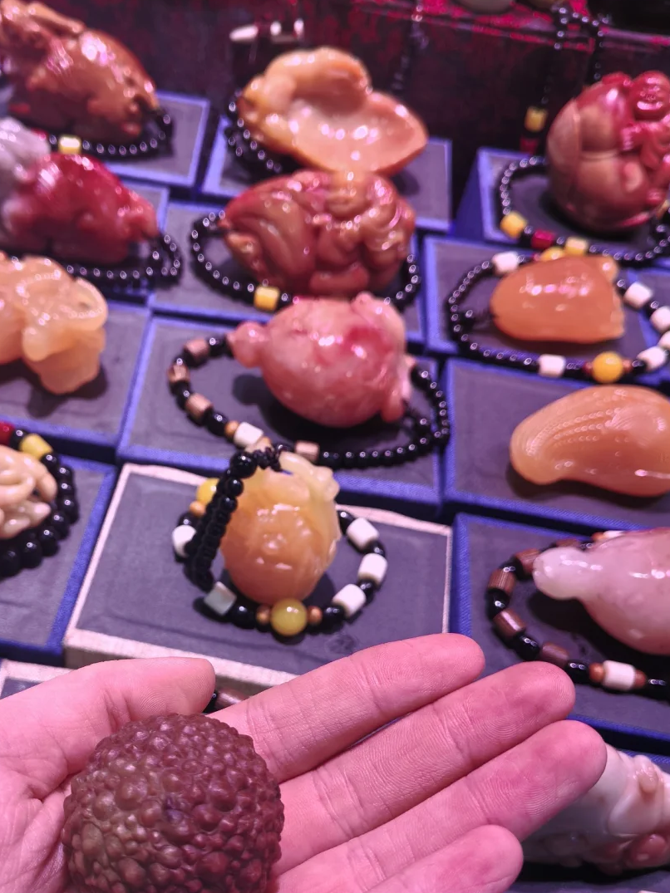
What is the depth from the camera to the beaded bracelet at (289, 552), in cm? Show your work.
Edge pixels: (171, 543), (383, 543)
Physical size across the line of sight ~ 6.8 cm
Apparent size = 383 - 171 = 212 px
Focal length ~ 930 px
Depth = focal length * physical size / apparent size = 930 * 6.8 / 212 = 29.8 cm
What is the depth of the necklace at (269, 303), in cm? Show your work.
Edge pixels: (189, 247), (419, 292)
Physical size across the line of sight ~ 10.5 cm
Apparent size = sqrt((419 - 189)**2 + (292 - 247)**2) = 234 px
Depth = focal length * physical size / apparent size = 930 * 10.5 / 234 = 41.7 cm
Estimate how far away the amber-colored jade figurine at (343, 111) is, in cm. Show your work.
Edge pixels: (273, 59), (390, 176)
Physical size across the line of sight ~ 8.0 cm
Apparent size = sqrt((390 - 273)**2 + (176 - 59)**2) = 165 px
Depth = focal length * physical size / apparent size = 930 * 8.0 / 165 = 45.1 cm
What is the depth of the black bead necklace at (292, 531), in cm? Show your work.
Edge pixels: (231, 457), (356, 616)
Physical size across the line of sight ~ 6.6 cm
Apparent size = sqrt((356 - 231)**2 + (616 - 457)**2) = 202 px
Depth = focal length * physical size / apparent size = 930 * 6.6 / 202 = 30.4 cm
